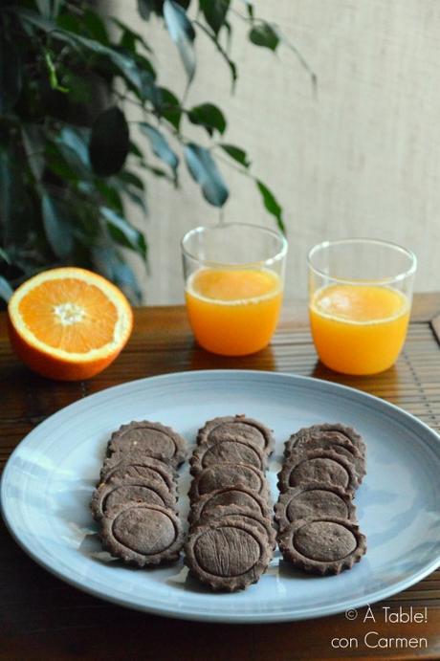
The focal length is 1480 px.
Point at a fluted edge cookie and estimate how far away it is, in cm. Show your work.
Pixel: (228, 554)
Edge pixels: (185, 552), (271, 555)
Size in pixels = sqrt((271 - 185)**2 + (555 - 552)**2) = 86 px
Actual size ~ 4.5 cm
Distance from the camera = focal length * actual size / size in pixels = 1480 * 4.5 / 86 = 77.4 cm
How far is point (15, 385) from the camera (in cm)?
97.5
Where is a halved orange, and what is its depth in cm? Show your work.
Pixel: (69, 323)
Edge pixels: (9, 322), (132, 323)
Size in pixels = sqrt((132 - 9)**2 + (323 - 322)**2) = 123 px
Actual size ~ 8.1 cm
Distance from the camera = focal length * actual size / size in pixels = 1480 * 8.1 / 123 = 97.5 cm
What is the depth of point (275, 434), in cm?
91.0
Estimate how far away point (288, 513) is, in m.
0.81
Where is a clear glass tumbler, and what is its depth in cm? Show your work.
Pixel: (360, 302)
Edge pixels: (356, 373), (363, 239)
Size in pixels = sqrt((363 - 356)**2 + (373 - 239)**2) = 134 px
Actual size ~ 9.0 cm
Distance from the camera = focal length * actual size / size in pixels = 1480 * 9.0 / 134 = 99.4 cm
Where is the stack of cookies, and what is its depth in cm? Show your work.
Pixel: (231, 503)
Edge pixels: (227, 589), (236, 415)
Size in pixels = sqrt((236 - 227)**2 + (589 - 415)**2) = 174 px
Actual size ~ 9.5 cm
Distance from the camera = focal length * actual size / size in pixels = 1480 * 9.5 / 174 = 80.8 cm
